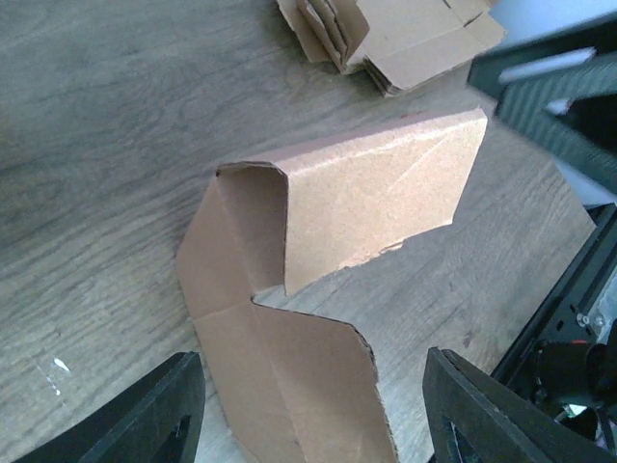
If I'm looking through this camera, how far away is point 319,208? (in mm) 117 mm
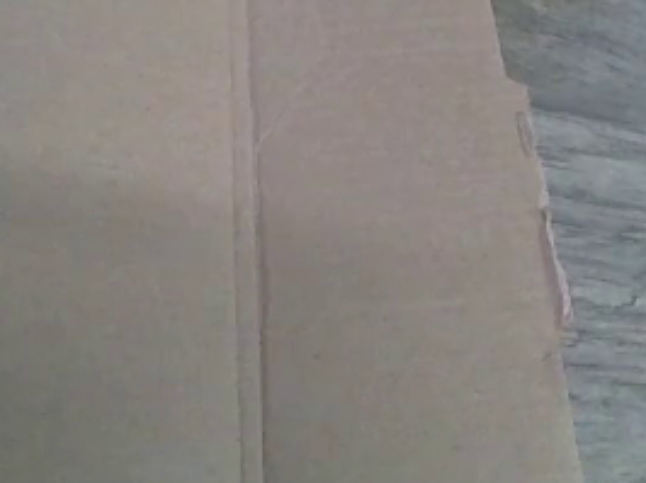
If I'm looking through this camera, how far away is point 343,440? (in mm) 183 mm
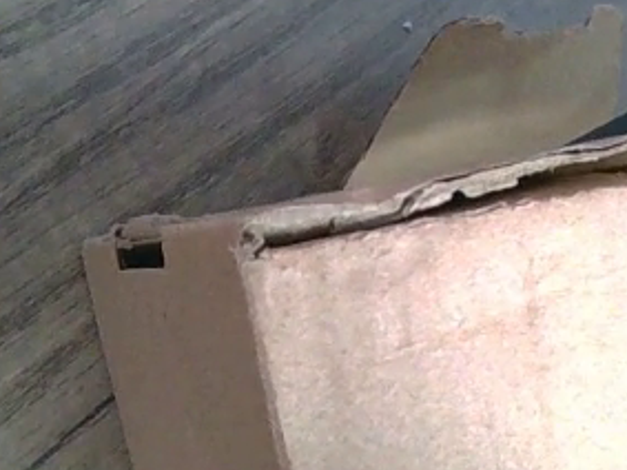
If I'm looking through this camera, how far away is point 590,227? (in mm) 91 mm
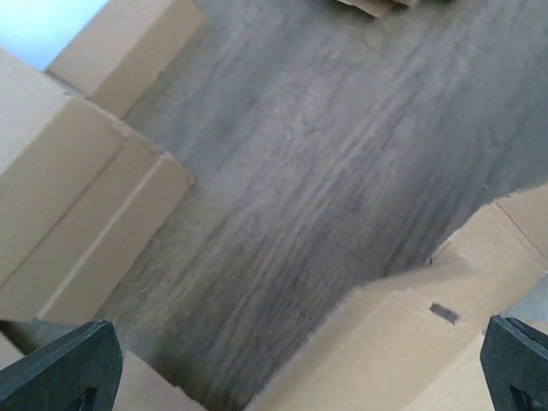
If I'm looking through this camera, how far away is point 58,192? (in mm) 294 mm
